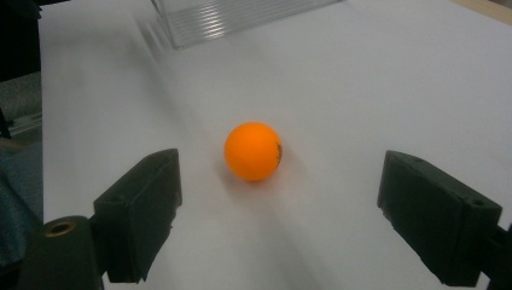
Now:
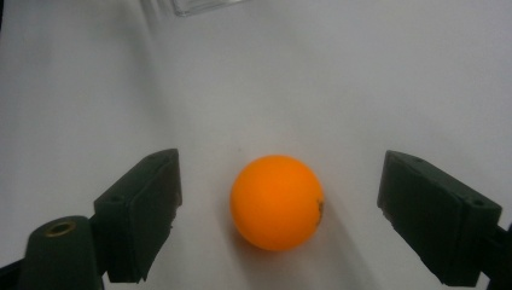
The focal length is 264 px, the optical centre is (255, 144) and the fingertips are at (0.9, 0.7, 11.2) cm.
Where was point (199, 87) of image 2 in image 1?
[197, 97]
